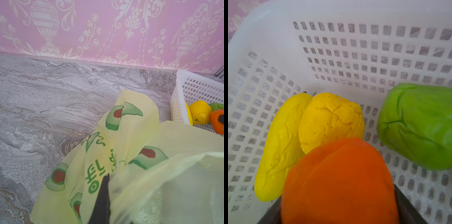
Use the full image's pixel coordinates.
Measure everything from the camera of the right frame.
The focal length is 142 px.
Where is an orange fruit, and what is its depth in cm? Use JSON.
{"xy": [340, 181], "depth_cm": 7.1}
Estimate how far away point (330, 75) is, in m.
0.19
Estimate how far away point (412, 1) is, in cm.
9.7
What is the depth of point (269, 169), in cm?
14.6
